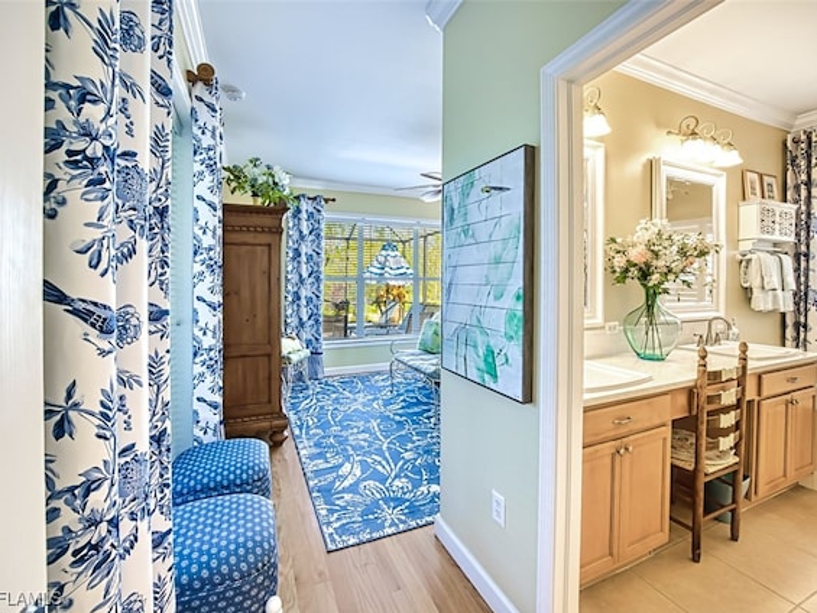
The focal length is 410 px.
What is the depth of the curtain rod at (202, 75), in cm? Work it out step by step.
Edges: (185, 74), (215, 74)
Physical size ≈ 16.6 cm
Size in the image = 215 - 185 = 30 px
Distance = focal length × physical size / size in the image = 410 × 16.6 / 30 = 226.9 cm
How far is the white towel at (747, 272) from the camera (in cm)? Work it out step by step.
Edges: (750, 254), (748, 288)
Physical size ≈ 25.0 cm
Size in the image = √((750 - 748)² + (288 - 254)²) = 34 px
Distance = focal length × physical size / size in the image = 410 × 25.0 / 34 = 301.5 cm
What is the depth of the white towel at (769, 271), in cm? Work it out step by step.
Edges: (767, 252), (773, 290)
Physical size ≈ 26.9 cm
Size in the image = √((773 - 767)² + (290 - 252)²) = 38 px
Distance = focal length × physical size / size in the image = 410 × 26.9 / 38 = 290.2 cm
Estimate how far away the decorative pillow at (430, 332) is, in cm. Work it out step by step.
Edges: (434, 315), (428, 353)
Physical size ≈ 42.8 cm
Size in the image = √((434 - 428)² + (353 - 315)²) = 38 px
Distance = focal length × physical size / size in the image = 410 × 42.8 / 38 = 461.8 cm
